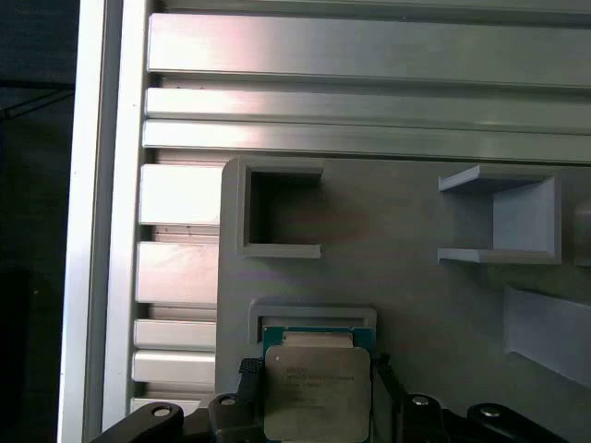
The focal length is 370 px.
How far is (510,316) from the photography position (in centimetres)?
17.7

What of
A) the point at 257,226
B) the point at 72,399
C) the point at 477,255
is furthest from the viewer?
the point at 72,399

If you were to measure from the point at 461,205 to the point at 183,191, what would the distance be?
0.461 ft

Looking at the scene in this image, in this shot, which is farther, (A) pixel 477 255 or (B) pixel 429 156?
(B) pixel 429 156

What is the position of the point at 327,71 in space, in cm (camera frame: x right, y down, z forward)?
(1.8, -8.0, 19.0)

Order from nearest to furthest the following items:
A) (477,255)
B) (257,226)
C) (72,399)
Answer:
(477,255), (257,226), (72,399)

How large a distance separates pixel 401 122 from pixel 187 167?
0.113 m

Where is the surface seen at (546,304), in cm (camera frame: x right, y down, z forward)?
(10.7, 3.3, 15.4)

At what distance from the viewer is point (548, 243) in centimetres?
14.2

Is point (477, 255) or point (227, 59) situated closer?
point (477, 255)

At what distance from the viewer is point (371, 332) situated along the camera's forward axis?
0.160 m

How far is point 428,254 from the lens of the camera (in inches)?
7.09

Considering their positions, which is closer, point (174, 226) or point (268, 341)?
point (268, 341)

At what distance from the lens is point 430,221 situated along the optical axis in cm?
18.1

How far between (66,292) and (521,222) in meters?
0.221

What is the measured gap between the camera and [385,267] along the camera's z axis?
0.180 m

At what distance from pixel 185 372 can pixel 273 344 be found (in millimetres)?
64

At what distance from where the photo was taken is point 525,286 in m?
0.180

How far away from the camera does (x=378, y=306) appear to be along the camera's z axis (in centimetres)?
17.9

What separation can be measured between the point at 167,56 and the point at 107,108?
4.2cm

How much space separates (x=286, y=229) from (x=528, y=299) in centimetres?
11.6

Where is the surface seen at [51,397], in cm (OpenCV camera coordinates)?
(-67.8, 48.2, 101.3)

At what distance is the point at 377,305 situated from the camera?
0.179 metres
